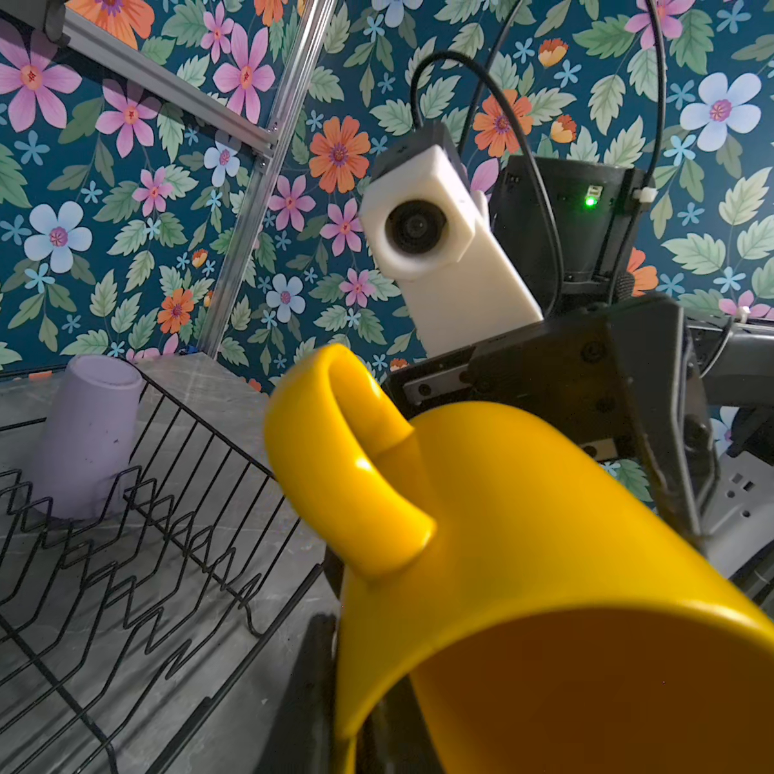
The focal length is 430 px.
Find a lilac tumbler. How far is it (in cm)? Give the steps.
Location: (86, 436)
Edge pixels: (52, 520), (121, 360)
Size in the image = sqrt((121 - 52)**2 + (520 - 360)**2) = 174 px
True size ~ 15.3 cm
Distance = focal length * true size / size in the image = 430 * 15.3 / 174 = 37.8 cm
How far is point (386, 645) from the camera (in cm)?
6.4
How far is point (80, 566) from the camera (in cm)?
40.0
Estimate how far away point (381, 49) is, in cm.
71.4
